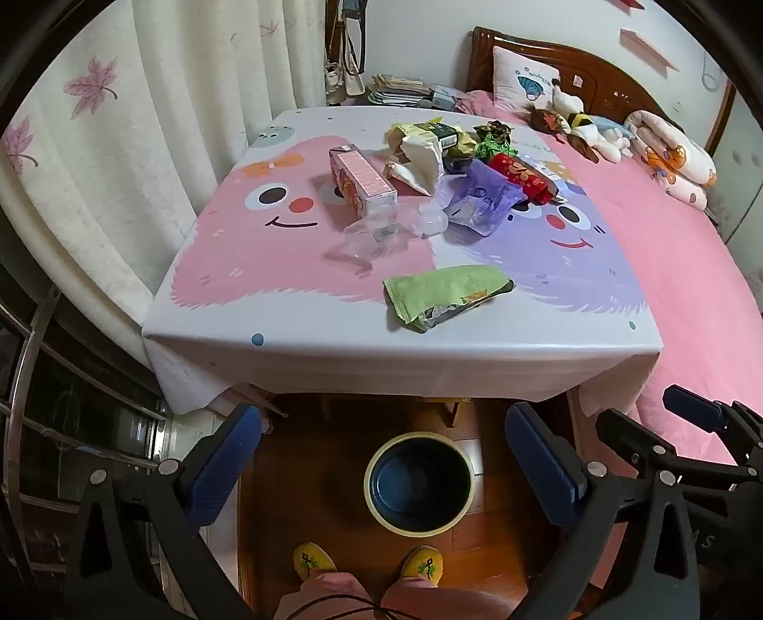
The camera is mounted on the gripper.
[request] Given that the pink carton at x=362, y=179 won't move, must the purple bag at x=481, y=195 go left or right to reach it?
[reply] Left
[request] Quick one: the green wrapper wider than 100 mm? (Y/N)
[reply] N
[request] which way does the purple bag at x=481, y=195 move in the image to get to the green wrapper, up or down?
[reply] Down
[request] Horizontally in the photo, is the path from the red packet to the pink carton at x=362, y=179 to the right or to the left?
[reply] Left
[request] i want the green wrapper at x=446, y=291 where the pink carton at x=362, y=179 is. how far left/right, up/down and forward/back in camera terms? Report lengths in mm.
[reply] 78 mm left, 136 mm up and 52 mm forward
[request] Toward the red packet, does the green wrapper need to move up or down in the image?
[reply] Up
